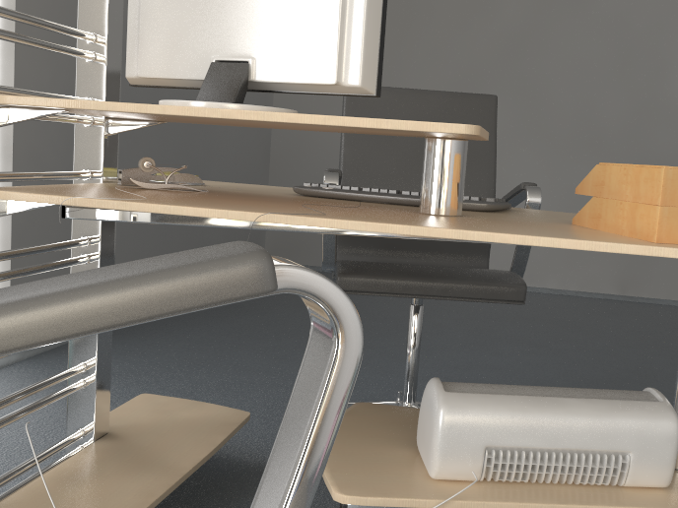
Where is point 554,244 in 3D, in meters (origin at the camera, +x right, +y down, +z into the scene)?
(0.32, -0.01, 1.29)

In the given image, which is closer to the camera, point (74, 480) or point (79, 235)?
point (74, 480)

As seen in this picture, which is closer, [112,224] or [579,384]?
[112,224]

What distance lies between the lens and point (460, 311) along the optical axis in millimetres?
4844

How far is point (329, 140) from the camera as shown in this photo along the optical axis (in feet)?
19.7

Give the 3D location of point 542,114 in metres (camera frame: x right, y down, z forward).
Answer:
(1.33, -0.91, 5.68)

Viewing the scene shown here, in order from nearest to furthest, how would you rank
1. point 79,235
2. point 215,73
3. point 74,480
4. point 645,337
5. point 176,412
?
point 215,73, point 74,480, point 79,235, point 176,412, point 645,337

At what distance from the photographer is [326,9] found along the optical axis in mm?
1478

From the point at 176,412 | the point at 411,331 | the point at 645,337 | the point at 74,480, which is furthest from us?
the point at 645,337

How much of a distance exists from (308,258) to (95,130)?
4203 millimetres

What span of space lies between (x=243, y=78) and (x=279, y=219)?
30cm

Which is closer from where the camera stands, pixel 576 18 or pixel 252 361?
pixel 252 361

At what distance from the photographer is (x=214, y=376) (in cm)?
316

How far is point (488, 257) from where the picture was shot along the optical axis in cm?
270

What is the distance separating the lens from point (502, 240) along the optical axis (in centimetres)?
130

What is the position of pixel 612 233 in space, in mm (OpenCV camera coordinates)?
(452, -33, 1434)

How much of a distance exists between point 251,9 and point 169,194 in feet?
1.25

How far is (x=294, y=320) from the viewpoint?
4283 mm

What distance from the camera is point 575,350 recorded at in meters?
4.00

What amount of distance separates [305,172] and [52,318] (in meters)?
5.72

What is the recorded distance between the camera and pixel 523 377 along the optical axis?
11.3ft

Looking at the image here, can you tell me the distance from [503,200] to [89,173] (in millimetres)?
911

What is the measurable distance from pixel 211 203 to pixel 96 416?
76 centimetres
